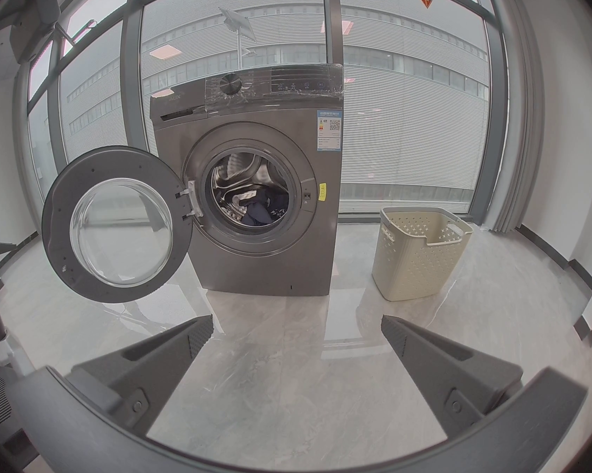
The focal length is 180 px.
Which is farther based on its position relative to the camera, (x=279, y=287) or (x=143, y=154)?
(x=279, y=287)

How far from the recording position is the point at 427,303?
69.7cm

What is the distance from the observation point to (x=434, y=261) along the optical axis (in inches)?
23.81

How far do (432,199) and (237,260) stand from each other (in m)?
1.615

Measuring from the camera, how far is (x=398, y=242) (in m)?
0.603

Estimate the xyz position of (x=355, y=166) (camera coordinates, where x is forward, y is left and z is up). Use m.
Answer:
(1.201, -0.426, 0.493)

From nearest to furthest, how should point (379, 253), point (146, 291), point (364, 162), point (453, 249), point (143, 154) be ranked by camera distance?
point (143, 154), point (146, 291), point (453, 249), point (379, 253), point (364, 162)

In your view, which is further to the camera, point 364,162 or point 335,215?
point 364,162

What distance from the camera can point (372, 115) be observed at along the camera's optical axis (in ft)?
3.293

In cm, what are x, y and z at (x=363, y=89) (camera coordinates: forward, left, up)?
(91.2, -44.2, 93.8)

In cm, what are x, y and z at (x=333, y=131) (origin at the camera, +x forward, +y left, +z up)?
(43.7, -10.2, 28.1)

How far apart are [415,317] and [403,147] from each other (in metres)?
1.124

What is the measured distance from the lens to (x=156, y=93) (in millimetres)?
367

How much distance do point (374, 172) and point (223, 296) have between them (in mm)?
1257

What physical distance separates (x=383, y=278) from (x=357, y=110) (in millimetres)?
1035

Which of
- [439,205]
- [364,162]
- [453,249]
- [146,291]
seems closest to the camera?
[146,291]

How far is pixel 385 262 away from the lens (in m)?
0.716

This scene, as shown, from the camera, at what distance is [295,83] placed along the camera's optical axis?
36.8cm

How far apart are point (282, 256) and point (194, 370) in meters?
0.519

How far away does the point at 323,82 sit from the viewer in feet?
1.194

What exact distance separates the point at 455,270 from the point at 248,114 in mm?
1262

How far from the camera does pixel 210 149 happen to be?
0.475 m

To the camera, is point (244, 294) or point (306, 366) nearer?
point (306, 366)
